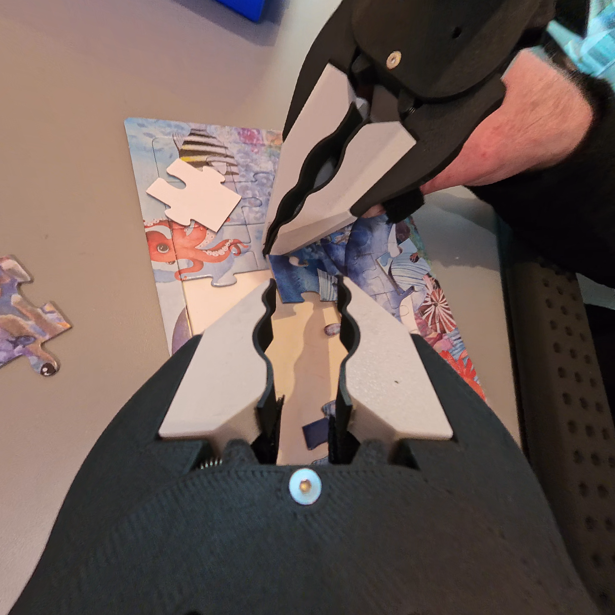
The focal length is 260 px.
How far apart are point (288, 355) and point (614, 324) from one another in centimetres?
37.7

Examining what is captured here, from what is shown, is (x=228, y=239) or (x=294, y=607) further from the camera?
(x=228, y=239)

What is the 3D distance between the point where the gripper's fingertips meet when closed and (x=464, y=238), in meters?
0.199

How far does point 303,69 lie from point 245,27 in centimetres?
17.3

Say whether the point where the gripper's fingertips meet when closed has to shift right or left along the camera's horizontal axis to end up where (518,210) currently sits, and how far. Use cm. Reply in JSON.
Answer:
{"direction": "right", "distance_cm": 17.6}

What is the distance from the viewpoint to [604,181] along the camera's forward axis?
0.175 metres

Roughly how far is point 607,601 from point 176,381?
308mm

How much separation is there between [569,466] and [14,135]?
0.422 meters

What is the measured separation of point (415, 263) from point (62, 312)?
0.792ft

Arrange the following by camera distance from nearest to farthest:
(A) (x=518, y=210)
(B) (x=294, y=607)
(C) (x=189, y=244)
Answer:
(B) (x=294, y=607) < (C) (x=189, y=244) < (A) (x=518, y=210)

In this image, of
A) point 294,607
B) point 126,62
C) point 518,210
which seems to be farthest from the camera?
point 518,210

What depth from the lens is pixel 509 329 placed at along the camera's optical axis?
0.805 ft

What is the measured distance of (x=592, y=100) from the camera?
0.152m

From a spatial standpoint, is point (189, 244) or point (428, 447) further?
point (189, 244)

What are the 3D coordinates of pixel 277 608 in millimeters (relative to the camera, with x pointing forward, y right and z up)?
(37, -4, -43)

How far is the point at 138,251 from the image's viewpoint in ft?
0.491

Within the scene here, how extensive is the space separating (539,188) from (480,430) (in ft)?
0.702

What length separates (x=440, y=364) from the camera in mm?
81

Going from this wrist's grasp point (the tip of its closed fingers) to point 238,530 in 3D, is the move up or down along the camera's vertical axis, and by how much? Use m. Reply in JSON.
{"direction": "down", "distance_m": 0.053}

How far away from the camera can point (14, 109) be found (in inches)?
5.79

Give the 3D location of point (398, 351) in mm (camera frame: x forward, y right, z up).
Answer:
(85, 30, -15)

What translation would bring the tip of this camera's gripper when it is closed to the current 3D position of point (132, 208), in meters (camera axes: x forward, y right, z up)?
(0.003, -0.105, 0.044)

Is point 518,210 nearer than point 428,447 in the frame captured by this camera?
No

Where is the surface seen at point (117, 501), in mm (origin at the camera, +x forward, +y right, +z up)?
(51, -37, -38)

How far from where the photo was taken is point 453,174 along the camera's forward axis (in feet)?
0.496

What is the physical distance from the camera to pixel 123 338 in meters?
0.135

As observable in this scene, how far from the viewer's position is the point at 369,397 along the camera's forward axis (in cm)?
7.0
